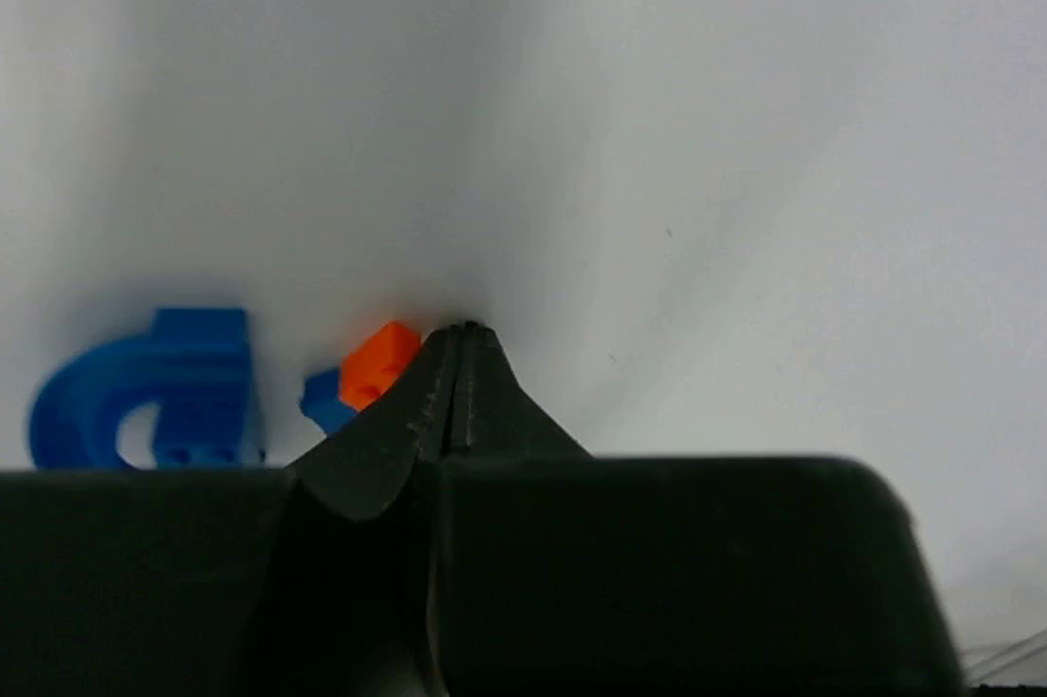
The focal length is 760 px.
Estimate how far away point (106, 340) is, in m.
0.14
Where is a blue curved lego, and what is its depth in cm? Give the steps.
Location: (191, 367)
Edge pixels: (43, 388), (254, 388)
Size in pixels = 254 − 43 = 211 px
Real size ≈ 3.6 cm
Depth = focal length × real size / size in pixels = 760 × 3.6 / 211 = 13.0 cm
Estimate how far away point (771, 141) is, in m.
0.12
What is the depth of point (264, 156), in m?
0.12
